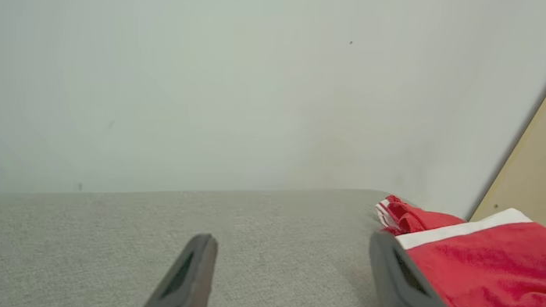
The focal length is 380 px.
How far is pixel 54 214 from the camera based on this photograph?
11.79 inches

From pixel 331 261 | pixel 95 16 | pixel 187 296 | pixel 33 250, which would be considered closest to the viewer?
pixel 187 296

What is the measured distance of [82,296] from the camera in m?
0.224

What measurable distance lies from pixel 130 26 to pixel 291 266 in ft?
1.186

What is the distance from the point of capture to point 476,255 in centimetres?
28.9

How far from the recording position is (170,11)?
50.7cm

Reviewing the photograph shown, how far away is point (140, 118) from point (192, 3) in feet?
0.552

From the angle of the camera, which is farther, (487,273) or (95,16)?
(95,16)

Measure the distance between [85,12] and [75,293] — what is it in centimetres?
34.8

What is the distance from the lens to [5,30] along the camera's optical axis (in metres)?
0.419

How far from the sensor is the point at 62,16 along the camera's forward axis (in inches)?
17.49

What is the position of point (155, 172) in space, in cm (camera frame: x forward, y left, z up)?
(59.3, 17.8, -2.9)

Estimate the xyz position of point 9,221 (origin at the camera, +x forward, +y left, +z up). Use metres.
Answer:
(0.279, 0.191, -0.050)

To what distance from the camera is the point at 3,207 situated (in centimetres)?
29.3

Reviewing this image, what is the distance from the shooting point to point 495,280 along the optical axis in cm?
26.9

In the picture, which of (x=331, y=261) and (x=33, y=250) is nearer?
(x=33, y=250)

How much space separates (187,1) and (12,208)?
1.093ft

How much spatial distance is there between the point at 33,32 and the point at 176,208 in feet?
0.868

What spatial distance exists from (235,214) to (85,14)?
0.294m

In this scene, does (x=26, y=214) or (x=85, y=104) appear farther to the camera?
(x=85, y=104)

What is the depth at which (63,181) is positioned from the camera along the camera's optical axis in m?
0.526

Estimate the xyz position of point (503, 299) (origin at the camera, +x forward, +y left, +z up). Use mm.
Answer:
(254, -162, -102)

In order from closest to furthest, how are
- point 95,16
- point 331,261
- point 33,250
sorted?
point 33,250, point 331,261, point 95,16
